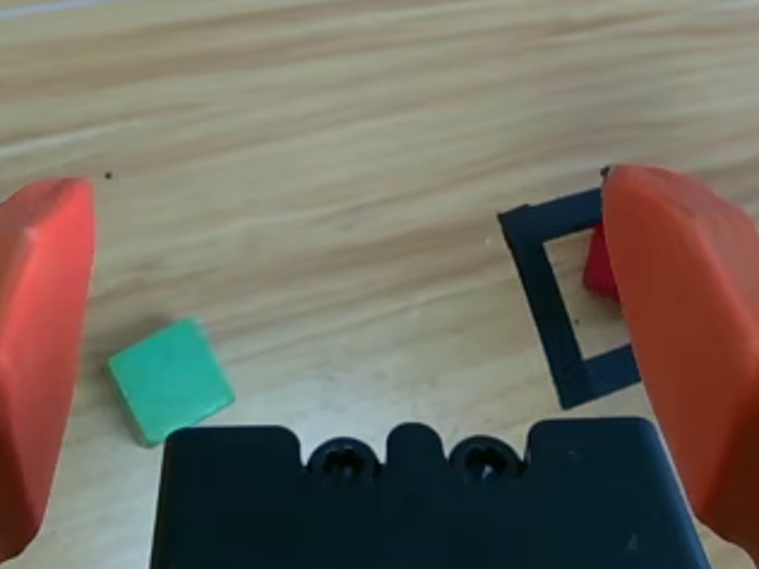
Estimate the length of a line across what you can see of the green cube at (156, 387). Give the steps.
Real span: about 4.3 cm
Endpoints: (124, 404), (216, 358)
Apparent span = sqrt((216 - 124)^2 + (404 - 358)^2) = 103 px
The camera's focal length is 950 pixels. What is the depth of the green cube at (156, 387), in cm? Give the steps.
Depth = focal length * real span / apparent span = 950 * 4.3 / 103 = 39.7 cm
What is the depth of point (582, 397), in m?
0.475
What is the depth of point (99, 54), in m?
0.463
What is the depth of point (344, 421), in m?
0.443
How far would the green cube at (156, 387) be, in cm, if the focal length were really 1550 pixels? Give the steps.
Depth = focal length * real span / apparent span = 1550 * 4.3 / 103 = 64.7 cm
